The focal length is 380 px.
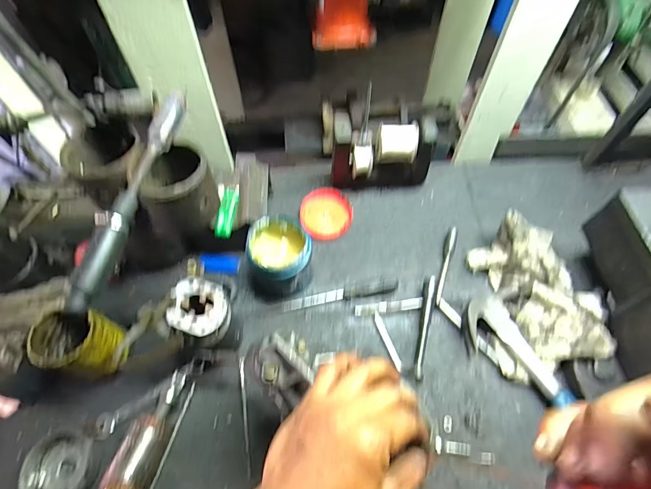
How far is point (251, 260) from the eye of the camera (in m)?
0.535

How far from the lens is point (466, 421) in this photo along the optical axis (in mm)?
511

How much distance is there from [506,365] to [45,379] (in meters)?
0.657

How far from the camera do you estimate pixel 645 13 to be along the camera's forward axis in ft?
2.673

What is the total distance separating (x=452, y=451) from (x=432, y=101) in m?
0.968

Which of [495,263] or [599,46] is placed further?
[599,46]

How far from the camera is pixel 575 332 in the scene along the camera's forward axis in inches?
20.73

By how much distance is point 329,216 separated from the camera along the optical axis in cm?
67.3

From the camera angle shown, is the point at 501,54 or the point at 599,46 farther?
the point at 599,46

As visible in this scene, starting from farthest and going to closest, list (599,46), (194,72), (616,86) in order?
(616,86) → (599,46) → (194,72)

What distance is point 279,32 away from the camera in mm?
2051

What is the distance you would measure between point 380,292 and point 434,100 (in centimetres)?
78.5

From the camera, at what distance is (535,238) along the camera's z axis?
59.3cm

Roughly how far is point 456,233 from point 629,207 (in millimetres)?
232

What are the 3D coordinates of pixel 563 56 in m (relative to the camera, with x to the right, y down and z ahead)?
(0.605, -0.478, 0.974)

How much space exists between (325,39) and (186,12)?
10.61 inches

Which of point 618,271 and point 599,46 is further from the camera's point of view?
point 599,46

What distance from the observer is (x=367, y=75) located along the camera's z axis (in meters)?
2.235

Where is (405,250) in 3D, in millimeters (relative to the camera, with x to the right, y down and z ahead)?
(135, 9, 642)

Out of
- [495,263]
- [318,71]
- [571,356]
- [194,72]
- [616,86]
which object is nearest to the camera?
[571,356]

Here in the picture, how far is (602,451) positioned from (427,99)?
3.753ft

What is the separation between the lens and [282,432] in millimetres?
285

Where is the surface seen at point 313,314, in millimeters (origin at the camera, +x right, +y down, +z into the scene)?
(-18, 108, 589)
